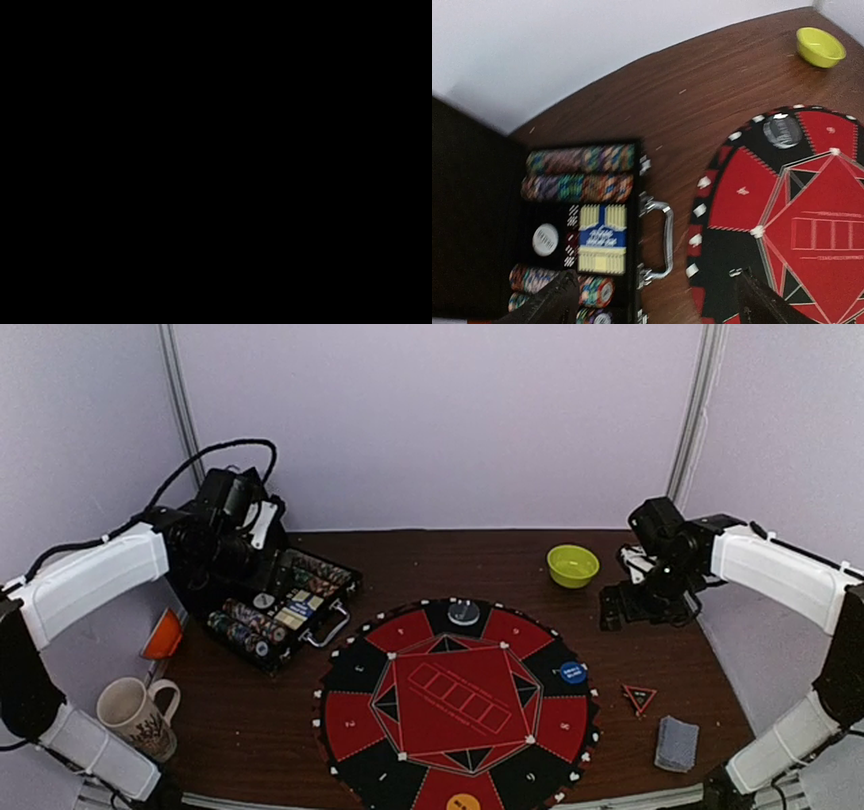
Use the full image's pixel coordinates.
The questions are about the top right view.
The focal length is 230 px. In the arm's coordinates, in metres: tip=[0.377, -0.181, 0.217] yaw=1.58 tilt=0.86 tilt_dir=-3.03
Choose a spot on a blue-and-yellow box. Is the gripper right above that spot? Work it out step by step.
Blue-and-yellow box: pixel (602, 236)
Spot straight below the gripper: (677, 271)
Error right in the image: about -0.098 m
Error up in the image: about 0.045 m
Image right, in the arm's axes = (cos(yaw), sin(yaw)) = (cos(1.58), sin(1.58)) = (-0.009, 1.000)
Image up, in the arm's axes = (-sin(yaw), cos(yaw)) = (-1.000, -0.009)
Move = error right * image right + error up * image up = -0.098 * (-0.009, 1.000) + 0.045 * (-1.000, -0.009) = (-0.044, -0.098) m
Goal = tip + move = (0.377, -0.181) + (-0.044, -0.098) = (0.333, -0.279) m
Distance to move = sqrt((-0.044)^2 + (-0.098)^2) = 0.107 m
Lined up (within 0.02 m)? 0.107 >= 0.02, so no
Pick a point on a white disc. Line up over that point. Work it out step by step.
White disc: pixel (545, 239)
Spot straight below the gripper: (677, 271)
Error right in the image: about -0.202 m
Error up in the image: about 0.038 m
Image right, in the arm's axes = (cos(yaw), sin(yaw)) = (cos(1.58), sin(1.58)) = (-0.009, 1.000)
Image up, in the arm's axes = (-sin(yaw), cos(yaw)) = (-1.000, -0.009)
Move = error right * image right + error up * image up = -0.202 * (-0.009, 1.000) + 0.038 * (-1.000, -0.009) = (-0.036, -0.202) m
Goal = tip + move = (0.377, -0.181) + (-0.036, -0.202) = (0.341, -0.383) m
Distance to move = sqrt((-0.036)^2 + (-0.202)^2) = 0.205 m
Lined up before moving (within 0.02 m)? 0.205 >= 0.02, so no
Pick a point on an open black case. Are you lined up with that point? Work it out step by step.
Open black case: pixel (635, 203)
Spot straight below the gripper: (677, 271)
Error right in the image: about -0.052 m
Error up in the image: about 0.089 m
Image right, in the arm's axes = (cos(yaw), sin(yaw)) = (cos(1.58), sin(1.58)) = (-0.009, 1.000)
Image up, in the arm's axes = (-sin(yaw), cos(yaw)) = (-1.000, -0.009)
Move = error right * image right + error up * image up = -0.052 * (-0.009, 1.000) + 0.089 * (-1.000, -0.009) = (-0.089, -0.053) m
Goal = tip + move = (0.377, -0.181) + (-0.089, -0.053) = (0.288, -0.234) m
Distance to move = sqrt((-0.089)^2 + (-0.053)^2) = 0.104 m
Lined up (within 0.02 m)? 0.104 >= 0.02, so no
